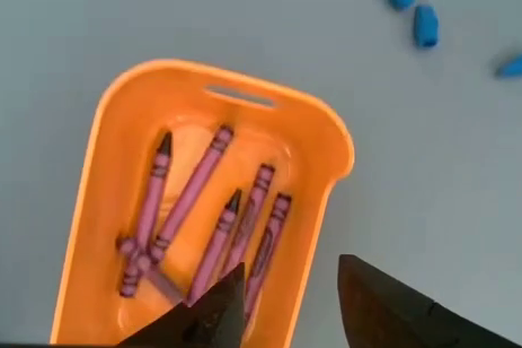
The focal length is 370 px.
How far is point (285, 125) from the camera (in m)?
0.18
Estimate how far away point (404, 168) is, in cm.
21.5
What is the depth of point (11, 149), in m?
0.20
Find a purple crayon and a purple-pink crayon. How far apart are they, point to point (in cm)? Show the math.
Purple crayon: pixel (219, 237), depth ≈ 19.8 cm
Purple-pink crayon: pixel (161, 159), depth ≈ 18.8 cm
Offset in the image plane ≈ 5.0 cm
Depth offset = 19.8 − 18.8 = 1.0 cm
Straight-line distance = √(offset in the image plane² + depth offset²) = √(5.0² + 1.0²) = 5.1 cm
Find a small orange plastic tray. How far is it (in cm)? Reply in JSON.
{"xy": [182, 96], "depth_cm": 16.8}
